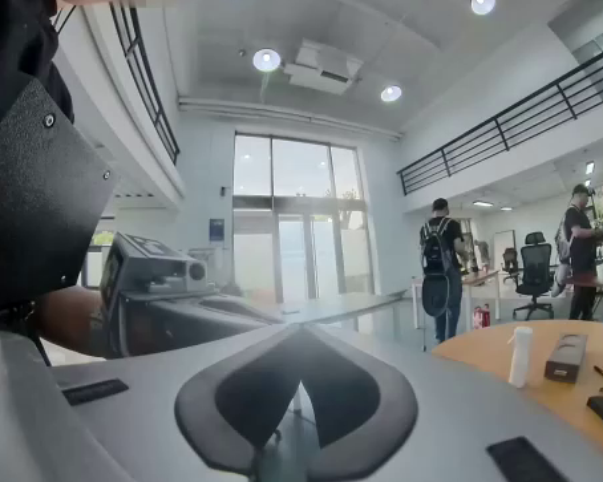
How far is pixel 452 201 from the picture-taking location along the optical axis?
456.4cm

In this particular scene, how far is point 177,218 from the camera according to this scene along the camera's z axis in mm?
3684

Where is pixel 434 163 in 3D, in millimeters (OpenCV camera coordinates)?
(3572, -1998, 4515)

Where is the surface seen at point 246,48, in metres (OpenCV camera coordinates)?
(-1.222, -4.118, 3.139)

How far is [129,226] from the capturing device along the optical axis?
3348mm

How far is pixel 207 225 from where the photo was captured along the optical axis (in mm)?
3893

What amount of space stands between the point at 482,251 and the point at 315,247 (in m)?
6.604

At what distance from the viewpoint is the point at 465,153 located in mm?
3619

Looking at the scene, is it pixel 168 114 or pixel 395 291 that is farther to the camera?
pixel 395 291

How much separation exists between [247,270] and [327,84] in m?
4.634

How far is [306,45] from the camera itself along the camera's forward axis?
289.3cm

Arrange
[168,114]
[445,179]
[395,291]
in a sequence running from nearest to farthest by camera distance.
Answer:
[168,114]
[445,179]
[395,291]

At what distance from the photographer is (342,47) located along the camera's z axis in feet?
10.782

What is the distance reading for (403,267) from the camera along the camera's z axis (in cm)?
547.0

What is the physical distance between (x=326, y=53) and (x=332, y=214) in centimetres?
377.9

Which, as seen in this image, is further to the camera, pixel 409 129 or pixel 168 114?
pixel 409 129

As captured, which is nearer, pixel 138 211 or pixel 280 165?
pixel 138 211

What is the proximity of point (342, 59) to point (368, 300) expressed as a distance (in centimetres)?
462.2

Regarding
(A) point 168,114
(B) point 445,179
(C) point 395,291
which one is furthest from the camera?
(C) point 395,291

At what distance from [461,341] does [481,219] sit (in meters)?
8.777

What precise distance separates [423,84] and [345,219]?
4450mm

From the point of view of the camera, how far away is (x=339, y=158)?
5.477 meters

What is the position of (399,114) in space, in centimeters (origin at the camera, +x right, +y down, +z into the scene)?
(314.0, -398.9, 529.7)
